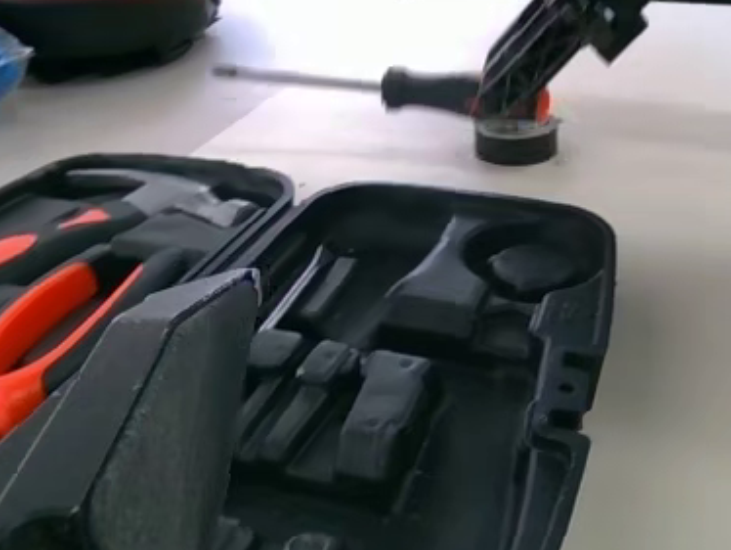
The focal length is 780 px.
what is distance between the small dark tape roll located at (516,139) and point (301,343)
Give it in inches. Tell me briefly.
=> roughly 8.3 inches
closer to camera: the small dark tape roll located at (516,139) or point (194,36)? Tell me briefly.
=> The small dark tape roll located at (516,139) is the nearer one.
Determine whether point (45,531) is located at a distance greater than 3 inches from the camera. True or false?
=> false
